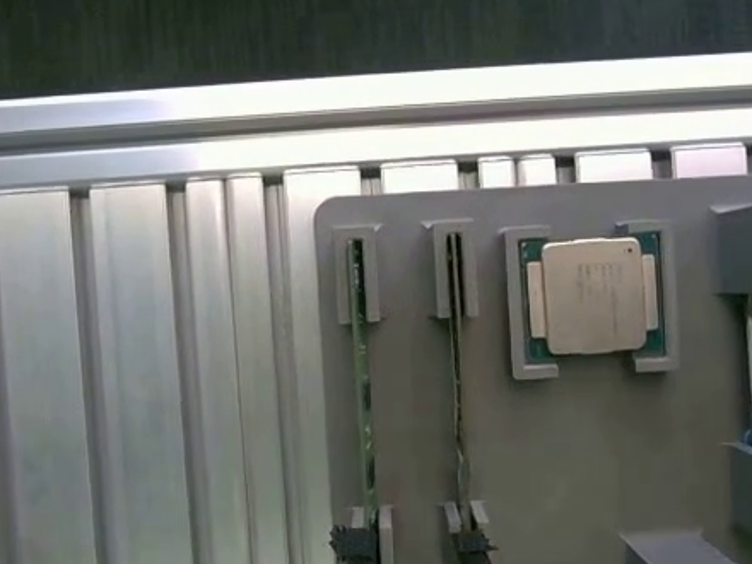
The processor chip near <593, 276> is approximately 1.5 in in width.
Relative to the camera, the processor chip near <593, 276> sits at a depth of 10.0 in.
